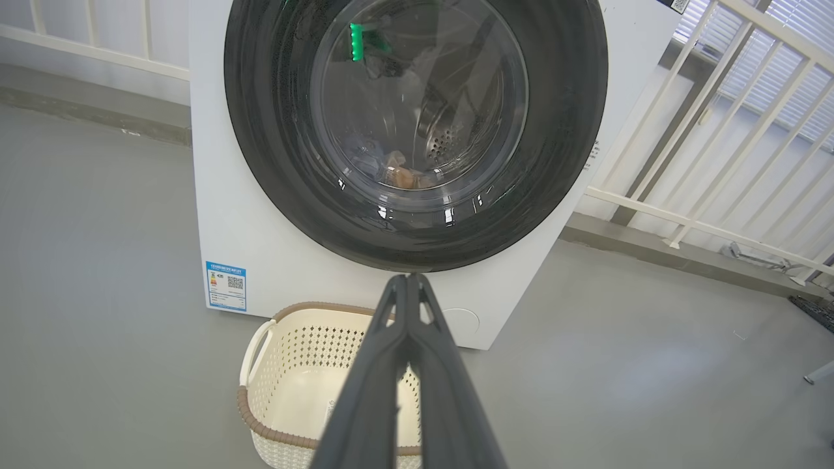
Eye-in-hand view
Does the width of the blue sticker located at [227, 277] exceed 30 millimetres?
(A) Yes
(B) No
A
what depth is the basket at
(A) 516 millimetres
(B) 331 millimetres
(C) 213 millimetres
A
What depth does the camera see the washer at?
(A) 311 millimetres
(B) 444 millimetres
B
Tell me how far into the scene the blue sticker located at [227, 277] sits, measured from the camera.
(A) 998 millimetres
(B) 516 millimetres
B
